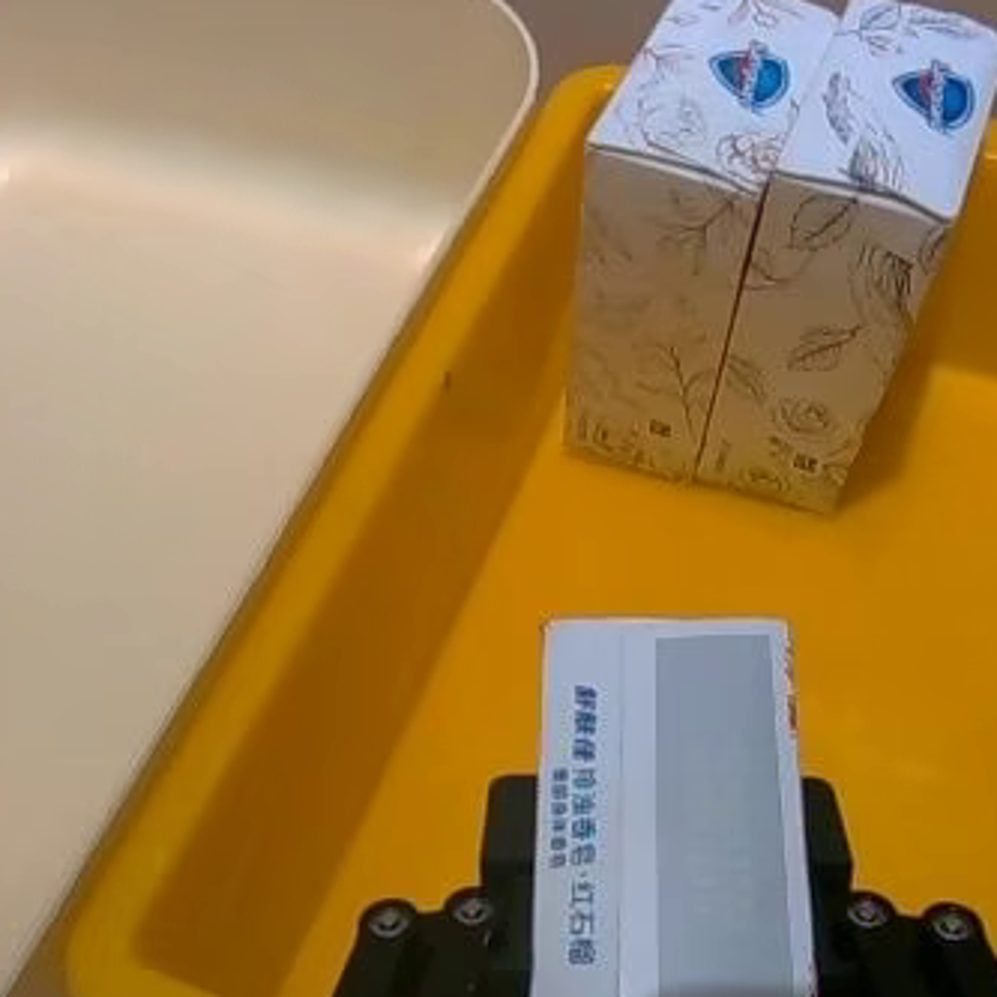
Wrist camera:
Query: How long does the carton at x=878, y=154 measure from end to end?
a. 5.8 cm
b. 21.6 cm
c. 11.1 cm
d. 41.7 cm
Result: c
